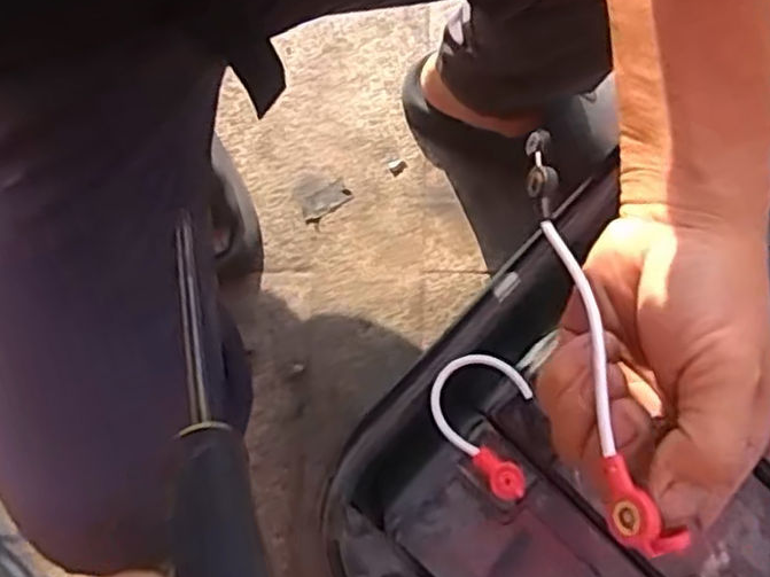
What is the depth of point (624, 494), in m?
0.301
